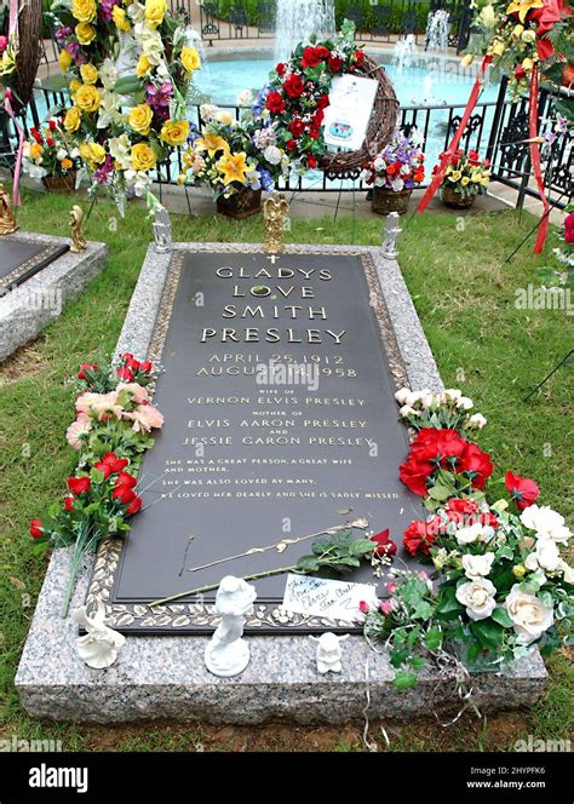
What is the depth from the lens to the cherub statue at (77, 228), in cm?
479.3
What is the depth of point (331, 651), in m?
2.23
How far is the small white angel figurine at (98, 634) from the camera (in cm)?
221.7
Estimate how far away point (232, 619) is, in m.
2.21
